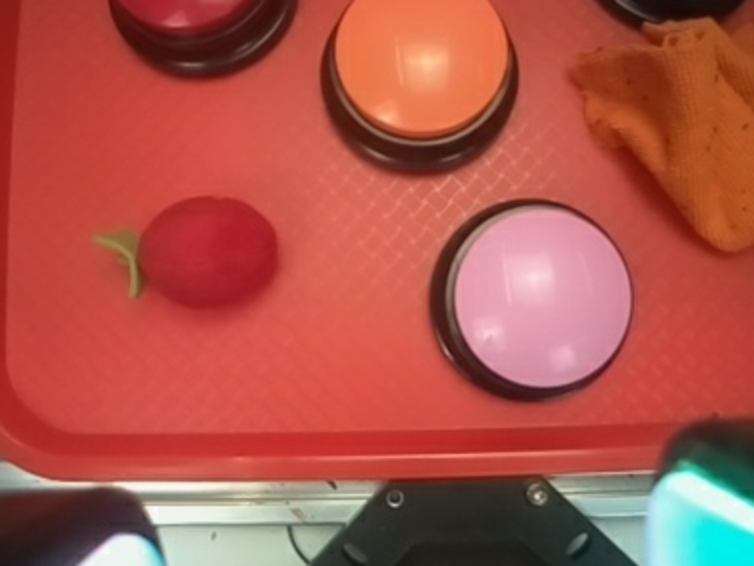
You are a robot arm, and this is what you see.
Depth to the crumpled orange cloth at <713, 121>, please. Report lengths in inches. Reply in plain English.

The distance between the lens and the crumpled orange cloth at <713, 121> is 10.7 in.

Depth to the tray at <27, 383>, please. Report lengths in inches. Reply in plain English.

The distance between the lens and the tray at <27, 383> is 11.4 in.

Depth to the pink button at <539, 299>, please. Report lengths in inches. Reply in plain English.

The distance between the lens and the pink button at <539, 299> is 10.6 in.

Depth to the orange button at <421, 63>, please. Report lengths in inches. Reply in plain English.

The distance between the lens and the orange button at <421, 63> is 10.6 in.

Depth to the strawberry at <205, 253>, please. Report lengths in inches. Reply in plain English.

The distance between the lens and the strawberry at <205, 253> is 10.1 in.

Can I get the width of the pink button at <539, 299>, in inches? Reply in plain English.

To fit around the pink button at <539, 299>, the fingers should spread 3.3 in.

